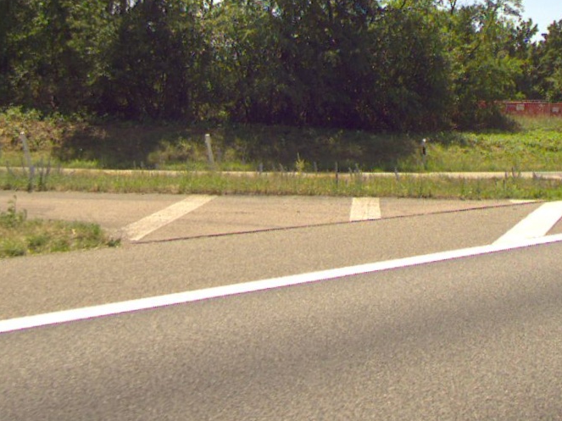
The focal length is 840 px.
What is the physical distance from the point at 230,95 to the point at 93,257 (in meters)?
25.6

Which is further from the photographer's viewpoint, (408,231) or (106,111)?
(106,111)

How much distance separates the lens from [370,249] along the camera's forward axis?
954 centimetres

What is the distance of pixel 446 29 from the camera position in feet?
126

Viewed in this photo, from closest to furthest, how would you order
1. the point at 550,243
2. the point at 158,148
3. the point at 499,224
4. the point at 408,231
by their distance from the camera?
the point at 550,243 < the point at 408,231 < the point at 499,224 < the point at 158,148

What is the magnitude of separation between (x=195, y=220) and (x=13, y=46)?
31.6m

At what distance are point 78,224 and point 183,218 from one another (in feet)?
6.55

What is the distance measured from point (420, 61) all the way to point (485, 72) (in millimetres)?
8040

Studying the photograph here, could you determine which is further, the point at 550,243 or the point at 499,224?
the point at 499,224

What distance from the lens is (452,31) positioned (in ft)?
124

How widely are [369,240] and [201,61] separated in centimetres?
2474

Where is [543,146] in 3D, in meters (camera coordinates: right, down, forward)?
(10.80, -2.59, 34.89)

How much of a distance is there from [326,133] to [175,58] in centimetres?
682

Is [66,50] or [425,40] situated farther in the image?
[425,40]

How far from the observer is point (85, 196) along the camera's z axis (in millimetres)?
14348

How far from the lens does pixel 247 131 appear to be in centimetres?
3142

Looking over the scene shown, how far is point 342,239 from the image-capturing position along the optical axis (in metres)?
10.3

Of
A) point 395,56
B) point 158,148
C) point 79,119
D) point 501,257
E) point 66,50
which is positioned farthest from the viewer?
point 395,56

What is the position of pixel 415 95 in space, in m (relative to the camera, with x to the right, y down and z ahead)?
(5.74, -4.73, 35.75)

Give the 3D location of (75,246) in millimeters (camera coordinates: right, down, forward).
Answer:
(-2320, 386, 9510)

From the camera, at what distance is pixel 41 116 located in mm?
32359

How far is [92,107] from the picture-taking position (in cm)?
3382

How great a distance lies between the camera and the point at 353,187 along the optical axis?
16.4m
